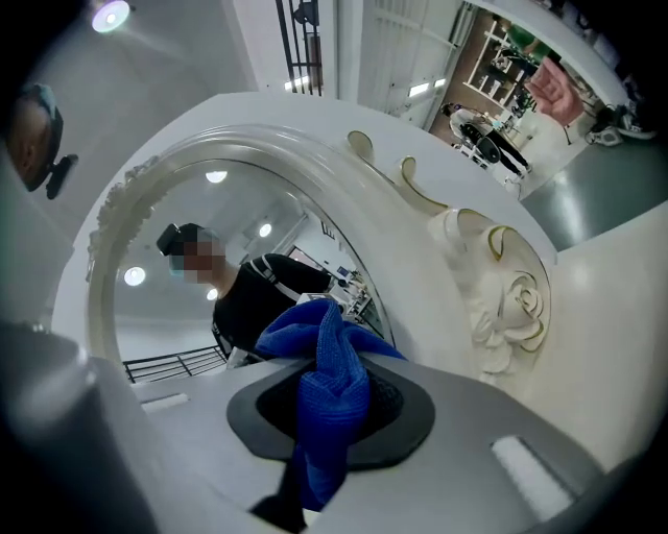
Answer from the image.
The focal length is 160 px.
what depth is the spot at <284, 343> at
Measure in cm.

9.5 cm

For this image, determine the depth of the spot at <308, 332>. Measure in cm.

9.7 cm

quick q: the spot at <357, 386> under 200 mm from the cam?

yes

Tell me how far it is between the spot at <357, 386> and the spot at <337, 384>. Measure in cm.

1.0 cm

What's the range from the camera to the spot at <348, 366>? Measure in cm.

8.1 cm

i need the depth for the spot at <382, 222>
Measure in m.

0.133 m

